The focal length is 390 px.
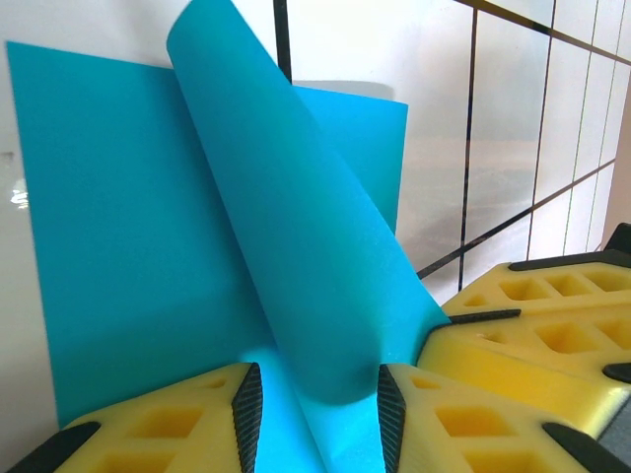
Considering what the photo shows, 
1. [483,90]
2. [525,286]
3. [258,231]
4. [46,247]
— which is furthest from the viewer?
[483,90]

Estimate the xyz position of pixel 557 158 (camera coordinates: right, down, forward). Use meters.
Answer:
(0.168, -0.056, 0.266)

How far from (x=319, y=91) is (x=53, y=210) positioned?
0.07m

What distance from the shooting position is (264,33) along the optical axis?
84mm

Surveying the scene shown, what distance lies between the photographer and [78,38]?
6.0 centimetres

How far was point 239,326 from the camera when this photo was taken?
91 millimetres

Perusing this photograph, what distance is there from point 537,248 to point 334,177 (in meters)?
0.24

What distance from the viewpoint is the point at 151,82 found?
6.9cm

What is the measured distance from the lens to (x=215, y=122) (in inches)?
2.83

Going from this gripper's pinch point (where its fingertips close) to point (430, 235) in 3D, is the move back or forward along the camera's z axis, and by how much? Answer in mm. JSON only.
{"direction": "forward", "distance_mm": 59}

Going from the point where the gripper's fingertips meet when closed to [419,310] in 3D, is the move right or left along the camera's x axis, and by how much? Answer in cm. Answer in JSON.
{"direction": "right", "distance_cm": 2.5}

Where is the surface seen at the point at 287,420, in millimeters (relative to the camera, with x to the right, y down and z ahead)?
(-7, 50, 107)

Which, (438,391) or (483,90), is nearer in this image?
(438,391)

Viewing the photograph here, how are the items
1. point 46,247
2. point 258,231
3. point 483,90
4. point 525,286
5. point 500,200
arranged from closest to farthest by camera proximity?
point 46,247 → point 258,231 → point 525,286 → point 483,90 → point 500,200

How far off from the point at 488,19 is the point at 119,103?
154 millimetres

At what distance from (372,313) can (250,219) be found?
37 millimetres

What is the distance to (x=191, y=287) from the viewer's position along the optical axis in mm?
81

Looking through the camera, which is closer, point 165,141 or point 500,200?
point 165,141

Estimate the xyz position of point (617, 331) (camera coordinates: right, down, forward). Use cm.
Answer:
(7.2, 2.2, 9.2)

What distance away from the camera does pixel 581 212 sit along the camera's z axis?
0.35 metres

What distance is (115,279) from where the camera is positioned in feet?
0.23

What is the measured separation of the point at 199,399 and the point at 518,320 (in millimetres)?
75

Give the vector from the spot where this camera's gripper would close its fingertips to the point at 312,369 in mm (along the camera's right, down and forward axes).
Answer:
(-2, -2, 3)

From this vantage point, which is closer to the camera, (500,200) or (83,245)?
(83,245)

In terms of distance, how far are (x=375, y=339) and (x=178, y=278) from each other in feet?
0.16

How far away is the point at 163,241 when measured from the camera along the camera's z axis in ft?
0.25

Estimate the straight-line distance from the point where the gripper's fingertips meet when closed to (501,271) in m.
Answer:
0.07
